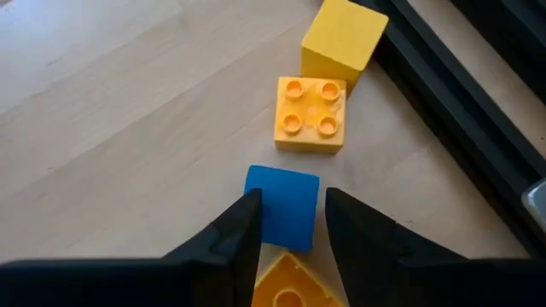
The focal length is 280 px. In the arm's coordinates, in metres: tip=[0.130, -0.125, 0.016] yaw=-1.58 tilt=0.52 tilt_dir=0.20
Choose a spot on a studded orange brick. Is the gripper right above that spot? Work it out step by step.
Studded orange brick: pixel (310, 114)
Going straight down, the gripper lands at: (300, 201)
Offset right in the image ≈ 0.005 m
Offset up in the image ≈ 0.040 m
Image right, in the arm's axes = (cos(yaw), sin(yaw)) = (cos(-1.58), sin(-1.58)) = (-0.009, -1.000)
Image up, in the arm's axes = (-sin(yaw), cos(yaw)) = (1.000, -0.009)
Move = offset right · image right + offset up · image up = 0.005 · (-0.009, -1.000) + 0.040 · (1.000, -0.009) = (0.040, -0.005) m
Target = tip + move = (0.130, -0.125) + (0.040, -0.005) = (0.170, -0.130) m
Distance to move = √(0.040² + (-0.005)²) = 0.040 m
Lined up (within 0.02 m)? 0.040 ≥ 0.02, so no
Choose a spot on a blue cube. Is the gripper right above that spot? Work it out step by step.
Blue cube: pixel (283, 205)
Going straight down, the gripper lands at: (300, 201)
Offset right in the image ≈ -0.007 m
Offset up in the image ≈ -0.001 m
Image right, in the arm's axes = (cos(yaw), sin(yaw)) = (cos(-1.58), sin(-1.58)) = (-0.009, -1.000)
Image up, in the arm's axes = (-sin(yaw), cos(yaw)) = (1.000, -0.009)
Move = offset right · image right + offset up · image up = -0.007 · (-0.009, -1.000) + (-0.001) · (1.000, -0.009) = (-0.001, 0.007) m
Target = tip + move = (0.130, -0.125) + (-0.001, 0.007) = (0.129, -0.118) m
Distance to move = √((-0.001)² + 0.007²) = 0.007 m
Lined up (within 0.02 m)? 0.007 < 0.02, so yes
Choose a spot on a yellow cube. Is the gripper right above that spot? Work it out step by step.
Yellow cube: pixel (342, 40)
Going straight down, the gripper lands at: (300, 201)
Offset right in the image ≈ 0.018 m
Offset up in the image ≈ 0.072 m
Image right, in the arm's axes = (cos(yaw), sin(yaw)) = (cos(-1.58), sin(-1.58)) = (-0.009, -1.000)
Image up, in the arm's axes = (-sin(yaw), cos(yaw)) = (1.000, -0.009)
Move = offset right · image right + offset up · image up = 0.018 · (-0.009, -1.000) + 0.072 · (1.000, -0.009) = (0.072, -0.019) m
Target = tip + move = (0.130, -0.125) + (0.072, -0.019) = (0.202, -0.144) m
Distance to move = √(0.072² + (-0.019)²) = 0.074 m
Lined up (within 0.02 m)? 0.074 ≥ 0.02, so no
